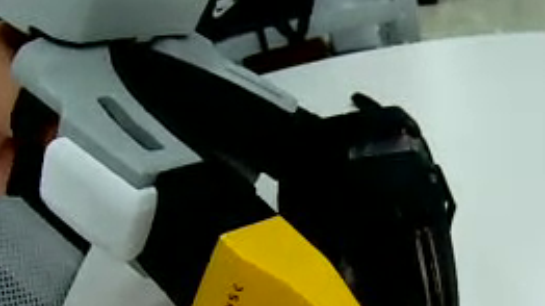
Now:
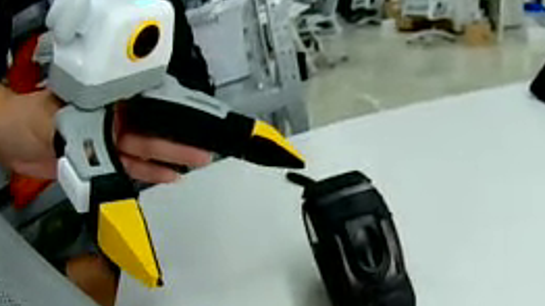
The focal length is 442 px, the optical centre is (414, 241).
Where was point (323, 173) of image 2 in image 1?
[400, 100]
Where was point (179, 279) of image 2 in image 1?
hidden
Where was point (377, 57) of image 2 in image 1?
out of view
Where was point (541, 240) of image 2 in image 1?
out of view
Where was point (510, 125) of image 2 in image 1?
out of view
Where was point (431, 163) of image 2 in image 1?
out of view
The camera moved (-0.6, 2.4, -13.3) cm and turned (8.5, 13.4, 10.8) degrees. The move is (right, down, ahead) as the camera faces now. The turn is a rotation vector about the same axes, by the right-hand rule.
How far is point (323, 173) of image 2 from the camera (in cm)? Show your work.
Same point in image 1: (400, 100)
Lens distortion: too large to triangulate
Depth: about 45.2 cm
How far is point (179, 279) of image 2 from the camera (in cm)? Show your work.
Same point in image 1: hidden, so can't triangulate
Depth: about 32.7 cm
